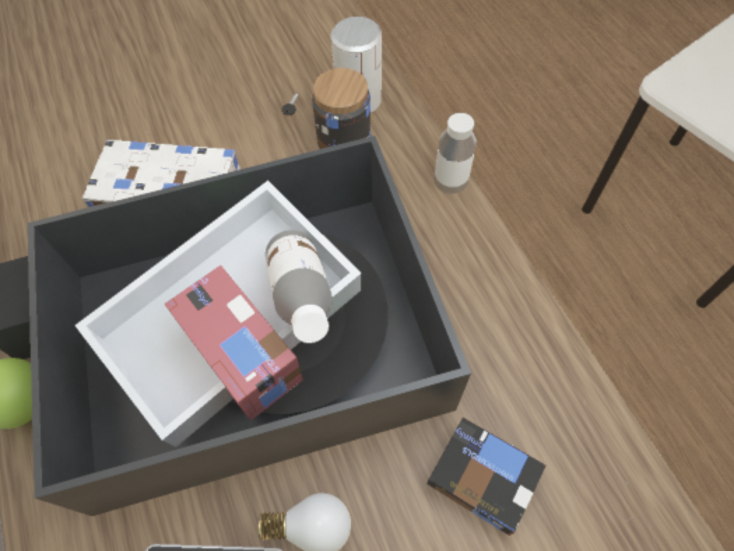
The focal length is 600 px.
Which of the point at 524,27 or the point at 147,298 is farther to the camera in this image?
the point at 524,27

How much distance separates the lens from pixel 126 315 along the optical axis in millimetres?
620

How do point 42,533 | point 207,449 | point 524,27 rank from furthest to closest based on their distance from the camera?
point 524,27 > point 42,533 > point 207,449

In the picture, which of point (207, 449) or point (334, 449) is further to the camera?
point (334, 449)

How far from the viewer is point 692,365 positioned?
1505 millimetres

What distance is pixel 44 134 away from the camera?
0.864 meters

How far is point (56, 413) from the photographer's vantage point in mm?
574

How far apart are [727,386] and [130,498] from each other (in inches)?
55.72

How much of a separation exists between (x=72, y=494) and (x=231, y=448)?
0.147 metres

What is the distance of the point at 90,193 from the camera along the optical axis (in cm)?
76.0

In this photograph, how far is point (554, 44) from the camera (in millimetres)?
2061

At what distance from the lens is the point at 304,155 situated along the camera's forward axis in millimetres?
681

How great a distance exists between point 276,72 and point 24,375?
0.560 meters

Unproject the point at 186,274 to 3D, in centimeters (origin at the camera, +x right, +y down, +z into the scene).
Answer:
(-19.8, -0.1, 65.1)

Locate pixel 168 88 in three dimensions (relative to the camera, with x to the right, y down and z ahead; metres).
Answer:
(-0.303, -0.285, 0.905)

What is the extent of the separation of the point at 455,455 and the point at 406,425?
65 mm

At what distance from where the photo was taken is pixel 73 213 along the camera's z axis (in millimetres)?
648

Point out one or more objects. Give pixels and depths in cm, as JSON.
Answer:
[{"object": "jar", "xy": [341, 106], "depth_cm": 74.2}, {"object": "box", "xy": [487, 476], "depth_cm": 59.9}, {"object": "bulb", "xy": [311, 525], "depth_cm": 55.1}, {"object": "bottle", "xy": [298, 284], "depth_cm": 53.0}]
